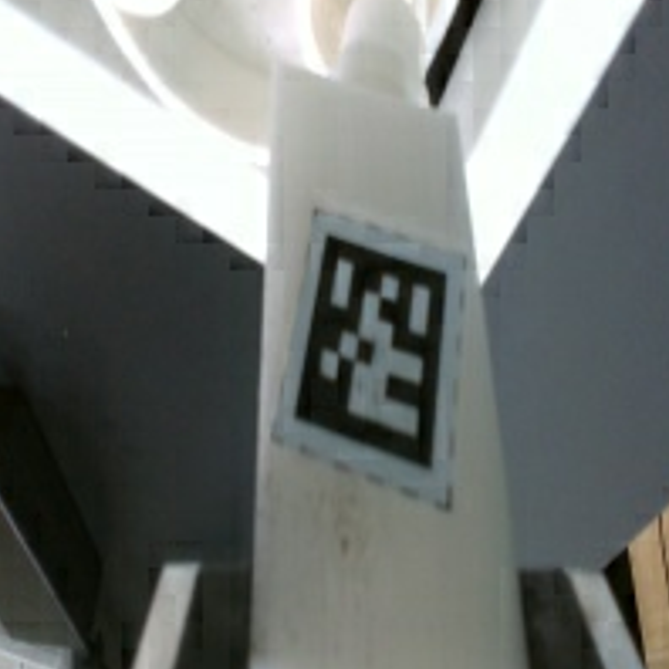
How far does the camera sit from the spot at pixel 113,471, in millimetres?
305 mm
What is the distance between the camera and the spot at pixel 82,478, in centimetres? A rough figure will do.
31 cm
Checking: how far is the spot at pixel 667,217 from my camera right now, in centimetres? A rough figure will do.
19 cm
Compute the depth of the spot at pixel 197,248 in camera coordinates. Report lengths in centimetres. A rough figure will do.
22 cm
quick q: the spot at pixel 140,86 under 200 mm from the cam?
yep
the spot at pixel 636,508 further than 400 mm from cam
nope
